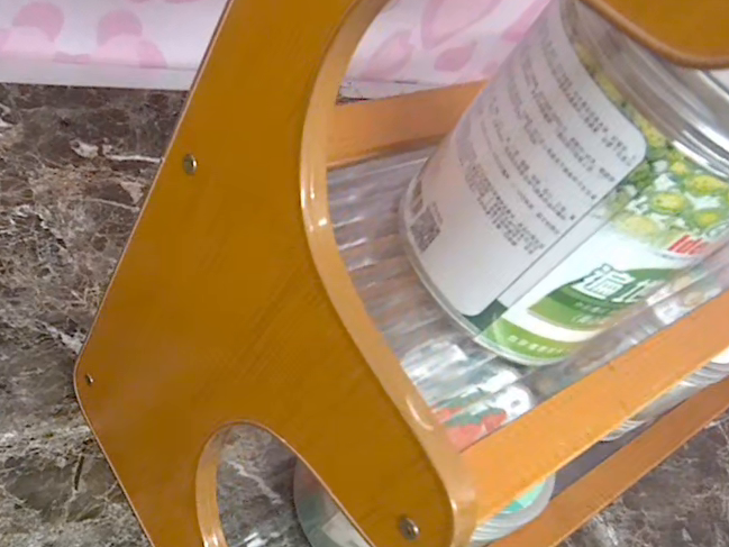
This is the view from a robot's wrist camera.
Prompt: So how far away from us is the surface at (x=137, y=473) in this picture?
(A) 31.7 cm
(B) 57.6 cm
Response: (A)

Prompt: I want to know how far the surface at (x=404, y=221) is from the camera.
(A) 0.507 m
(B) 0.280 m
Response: (B)

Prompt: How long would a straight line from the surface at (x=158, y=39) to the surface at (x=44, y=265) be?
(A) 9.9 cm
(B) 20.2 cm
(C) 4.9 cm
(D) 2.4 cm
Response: (B)

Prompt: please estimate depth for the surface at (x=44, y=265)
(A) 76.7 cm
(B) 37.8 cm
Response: (B)

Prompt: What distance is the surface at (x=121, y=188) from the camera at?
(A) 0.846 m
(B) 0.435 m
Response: (B)

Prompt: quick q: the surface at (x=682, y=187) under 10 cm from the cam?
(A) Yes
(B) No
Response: (B)

